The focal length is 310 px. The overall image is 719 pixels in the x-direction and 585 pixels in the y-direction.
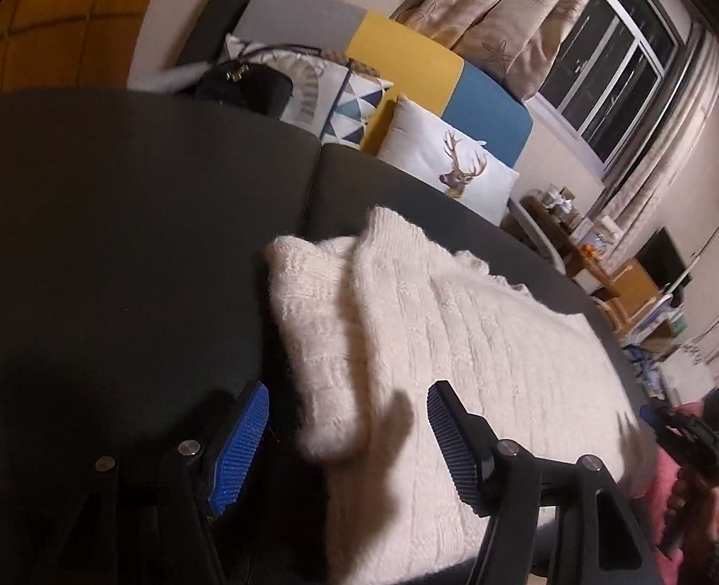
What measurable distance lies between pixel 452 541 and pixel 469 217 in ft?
1.713

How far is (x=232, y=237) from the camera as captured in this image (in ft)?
0.712

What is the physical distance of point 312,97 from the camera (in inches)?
28.90

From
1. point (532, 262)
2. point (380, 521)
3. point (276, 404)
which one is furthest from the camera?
point (532, 262)

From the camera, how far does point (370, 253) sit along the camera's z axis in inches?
8.26

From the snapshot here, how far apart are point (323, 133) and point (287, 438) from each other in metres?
0.843

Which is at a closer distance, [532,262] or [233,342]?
[233,342]

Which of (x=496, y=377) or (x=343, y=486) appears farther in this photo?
(x=496, y=377)

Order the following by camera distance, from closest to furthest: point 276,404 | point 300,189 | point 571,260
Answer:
1. point 276,404
2. point 300,189
3. point 571,260

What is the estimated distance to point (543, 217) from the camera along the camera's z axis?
1.329 meters

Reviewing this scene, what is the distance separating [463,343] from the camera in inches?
7.23

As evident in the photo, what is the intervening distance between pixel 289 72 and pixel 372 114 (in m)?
0.283

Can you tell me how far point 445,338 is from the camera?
17.9 cm

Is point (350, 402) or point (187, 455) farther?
point (350, 402)

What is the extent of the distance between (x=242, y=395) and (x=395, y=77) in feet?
3.436

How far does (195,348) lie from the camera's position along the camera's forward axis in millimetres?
147

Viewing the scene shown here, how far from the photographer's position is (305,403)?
0.123m

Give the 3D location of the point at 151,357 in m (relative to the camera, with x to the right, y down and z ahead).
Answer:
(-0.107, 0.033, 0.130)

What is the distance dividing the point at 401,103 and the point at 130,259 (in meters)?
0.936

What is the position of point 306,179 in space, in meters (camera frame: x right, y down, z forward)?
(-0.060, -0.131, 0.336)

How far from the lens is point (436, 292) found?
0.211 meters

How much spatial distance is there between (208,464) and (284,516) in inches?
2.80

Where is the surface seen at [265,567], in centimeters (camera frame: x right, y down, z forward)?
(-3.9, 11.6, 8.8)
